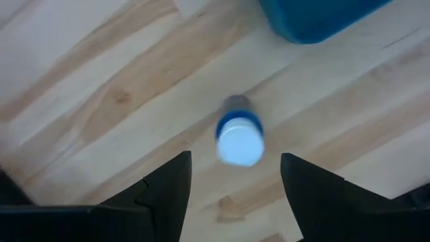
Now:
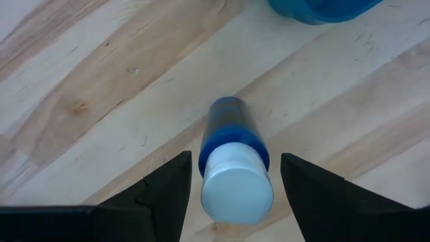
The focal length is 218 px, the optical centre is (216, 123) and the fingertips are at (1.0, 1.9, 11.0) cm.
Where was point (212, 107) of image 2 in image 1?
[224, 103]
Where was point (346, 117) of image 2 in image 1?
[332, 115]
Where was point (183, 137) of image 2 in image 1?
[200, 126]
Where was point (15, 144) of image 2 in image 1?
[71, 123]
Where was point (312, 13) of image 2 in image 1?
[294, 37]
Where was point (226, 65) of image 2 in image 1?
[237, 71]
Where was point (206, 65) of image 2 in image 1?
[222, 70]
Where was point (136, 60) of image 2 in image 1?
[170, 64]
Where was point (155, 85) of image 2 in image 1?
[183, 83]
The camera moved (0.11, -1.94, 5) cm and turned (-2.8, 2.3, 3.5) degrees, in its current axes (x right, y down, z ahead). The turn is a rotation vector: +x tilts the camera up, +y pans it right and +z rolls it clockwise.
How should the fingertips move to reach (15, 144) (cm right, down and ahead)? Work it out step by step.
Same point in image 1: (71, 123)
Lens distortion: small
Corrected for the turn = (71, 123) rotated by (2.8, -2.3, -3.5) degrees = (58, 122)
Shift in x = 58 − 15 = 43 px
Pixels from centre = 58 − 216 = -158 px
Depth = (focal length × move right − pixels from centre × move ahead) ÷ shift = (218 × 0.11 − (-158) × 5) ÷ 43 = (23.98 − (-790)) ÷ 43 = 813.98 ÷ 43 = 18.9 cm
Right of the camera ≈ -17.7 cm
Down from the camera ≈ 1.9 cm
Offset = (right, down, depth) − fingertips = (-17.7, 1.9, 18.9) − (1.0, 1.9, 11.0) = (-18.7, 0.0, 7.9) cm
Between the fingers? no
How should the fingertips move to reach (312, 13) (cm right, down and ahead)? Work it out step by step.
Same point in image 1: (294, 37)
Lens distortion: small
Corrected for the turn = (294, 37) rotated by (2.8, -2.3, -3.5) degrees = (280, 21)
Shift in x = 280 − 312 = -32 px
Pixels from centre = 280 − 216 = 64 px
Depth = (focal length × move right − pixels from centre × move ahead) ÷ shift = (218 × 0.11 − 64 × 5) ÷ (-32) = (23.98 − 320) ÷ (-32) = -296.02 ÷ (-32) = 9.3 cm
Right of the camera = (x − centre x) × depth ÷ focal length = (312 − 216) × 9.3 ÷ 218 = 4.1 cm
Down from the camera = (y − centre y) × depth ÷ focal length = (13 − 123) × 9.3 ÷ 218 = -4.7 cm
Offset = (right, down, depth) − fingertips = (4.1, -4.7, 9.3) − (1.0, 1.9, 11.0) = (3.1, -6.6, -1.7) cm
Between the fingers? no
